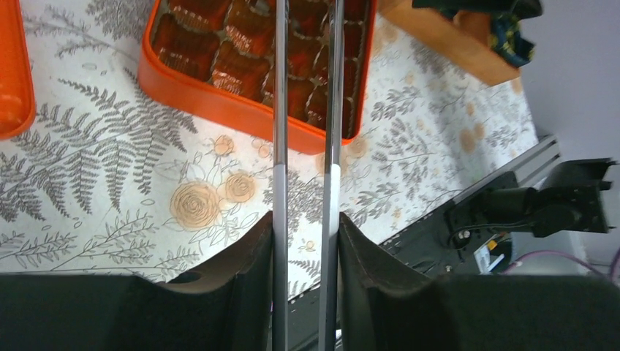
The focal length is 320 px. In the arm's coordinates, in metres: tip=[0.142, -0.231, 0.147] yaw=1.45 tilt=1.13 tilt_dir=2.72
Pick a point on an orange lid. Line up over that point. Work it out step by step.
Orange lid: at (16, 80)
Where the gripper would land: (220, 224)
Offset right in the picture ≈ -0.143 m
Offset up in the picture ≈ 0.091 m
Picture right, in the arm's axes = (cos(yaw), sin(yaw)) = (cos(1.45), sin(1.45)) = (0.121, 0.993)
Picture up, in the arm's axes = (-sin(yaw), cos(yaw)) = (-0.993, 0.121)
Move = offset right · picture right + offset up · picture up = -0.143 · (0.121, 0.993) + 0.091 · (-0.993, 0.121) = (-0.108, -0.131) m
New position = tip + move = (0.142, -0.231) + (-0.108, -0.131) = (0.034, -0.362) m
Length of the move = √((-0.108)² + (-0.131)²) = 0.170 m
Lined up already (within 0.02 m)? 0.170 ≥ 0.02, so no
